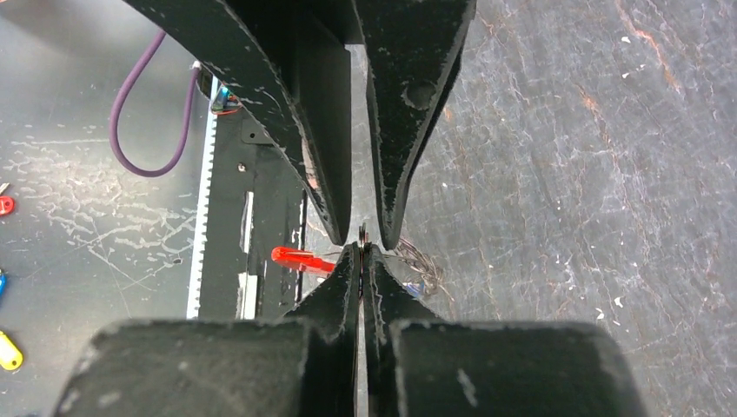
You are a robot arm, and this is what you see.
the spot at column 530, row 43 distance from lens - 460 millimetres
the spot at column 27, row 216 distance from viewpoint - 456 millimetres
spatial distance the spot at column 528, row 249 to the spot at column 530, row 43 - 253 millimetres
